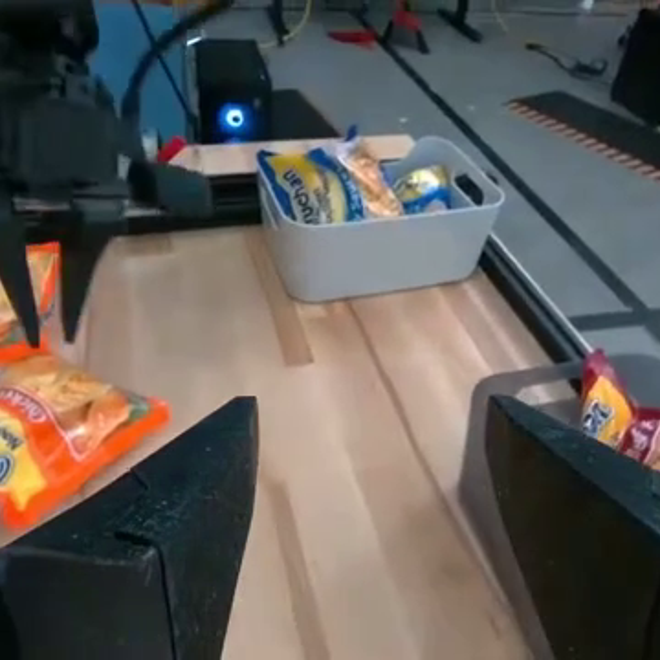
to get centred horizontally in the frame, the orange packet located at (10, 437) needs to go right.
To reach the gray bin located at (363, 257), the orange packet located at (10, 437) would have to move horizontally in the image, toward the right.
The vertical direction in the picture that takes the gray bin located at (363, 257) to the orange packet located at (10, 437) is down.
